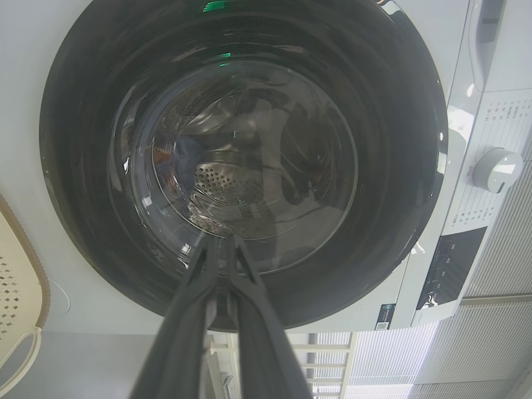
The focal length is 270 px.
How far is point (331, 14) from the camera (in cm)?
25.9
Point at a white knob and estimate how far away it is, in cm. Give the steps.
Position in the image: (498, 168)
Edge pixels: (490, 191), (505, 149)
Apparent size = √((505 − 490)² + (191 − 149)²) = 45 px
True size ≈ 5.4 cm
Depth = focal length × true size ÷ apparent size = 270 × 5.4 ÷ 45 = 32.4 cm
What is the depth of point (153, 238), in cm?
42.5
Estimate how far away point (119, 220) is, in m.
0.392
